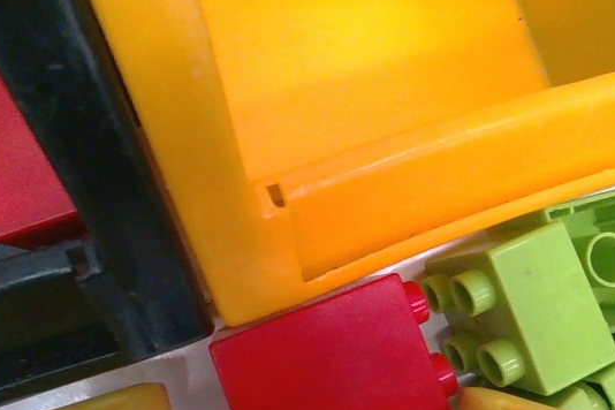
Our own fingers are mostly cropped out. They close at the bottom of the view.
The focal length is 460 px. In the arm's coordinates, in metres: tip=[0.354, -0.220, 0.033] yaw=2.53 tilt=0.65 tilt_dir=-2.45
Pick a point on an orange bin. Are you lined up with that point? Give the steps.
Orange bin: pixel (386, 205)
Where the gripper would land if lowered vertically: (313, 408)
Offset right in the picture ≈ 0.007 m
Offset up in the picture ≈ 0.037 m
Picture right, in the arm's axes = (cos(yaw), sin(yaw)) = (cos(2.53), sin(2.53)) = (-0.819, 0.574)
Picture up, in the arm's axes = (-sin(yaw), cos(yaw)) = (-0.574, -0.819)
Move = offset right · picture right + offset up · picture up = 0.007 · (-0.819, 0.574) + 0.037 · (-0.574, -0.819) = (-0.027, -0.026) m
New position = tip + move = (0.354, -0.220) + (-0.027, -0.026) = (0.327, -0.246) m
Length of the move = √((-0.027)² + (-0.026)²) = 0.037 m
Lined up (within 0.02 m)? 0.037 ≥ 0.02, so no
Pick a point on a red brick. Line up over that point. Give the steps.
Red brick: pixel (334, 384)
Where the gripper would land if lowered vertically: (313, 408)
Offset right in the picture ≈ 0.001 m
Offset up in the picture ≈ 0.007 m
Picture right, in the arm's axes = (cos(yaw), sin(yaw)) = (cos(2.53), sin(2.53)) = (-0.819, 0.574)
Picture up, in the arm's axes = (-sin(yaw), cos(yaw)) = (-0.574, -0.819)
Move = offset right · picture right + offset up · picture up = 0.001 · (-0.819, 0.574) + 0.007 · (-0.574, -0.819) = (-0.005, -0.005) m
New position = tip + move = (0.354, -0.220) + (-0.005, -0.005) = (0.349, -0.225) m
Length of the move = √((-0.005)² + (-0.005)²) = 0.007 m
Lined up before moving (within 0.02 m)? 0.007 < 0.02, so yes
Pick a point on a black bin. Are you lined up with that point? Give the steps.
Black bin: pixel (144, 228)
Where the gripper would land if lowered vertically: (313, 408)
Offset right in the picture ≈ -0.031 m
Offset up in the picture ≈ 0.030 m
Picture right, in the arm's axes = (cos(yaw), sin(yaw)) = (cos(2.53), sin(2.53)) = (-0.819, 0.574)
Picture up, in the arm's axes = (-sin(yaw), cos(yaw)) = (-0.574, -0.819)
Move = offset right · picture right + offset up · picture up = -0.031 · (-0.819, 0.574) + 0.030 · (-0.574, -0.819) = (0.008, -0.042) m
New position = tip + move = (0.354, -0.220) + (0.008, -0.042) = (0.362, -0.262) m
Length of the move = √(0.008² + (-0.042)²) = 0.043 m
Lined up (within 0.02 m)? 0.043 ≥ 0.02, so no
